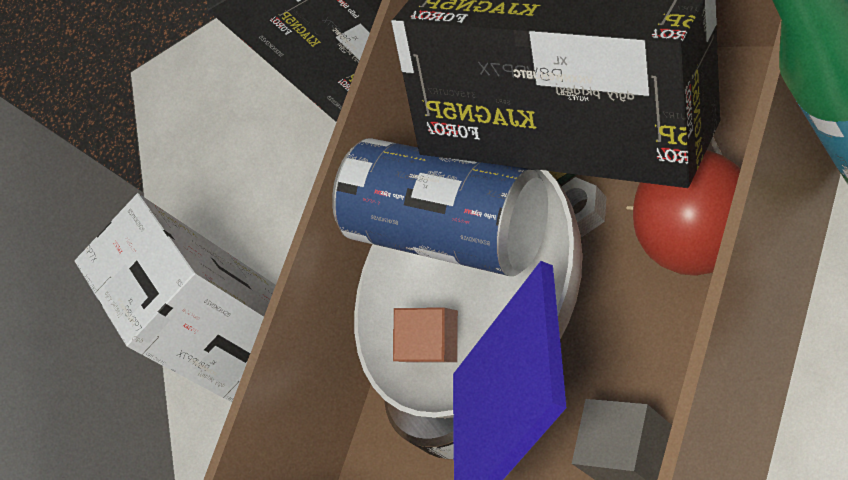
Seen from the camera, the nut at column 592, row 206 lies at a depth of 88.9 cm.
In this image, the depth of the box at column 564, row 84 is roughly 75.1 cm.
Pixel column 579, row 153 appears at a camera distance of 77.8 cm.
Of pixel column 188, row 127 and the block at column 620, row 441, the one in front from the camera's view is the block at column 620, row 441.
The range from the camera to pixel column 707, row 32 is 74.9 cm.
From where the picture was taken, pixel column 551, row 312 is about 72.1 cm away.
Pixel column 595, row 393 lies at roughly 84.7 cm from the camera.
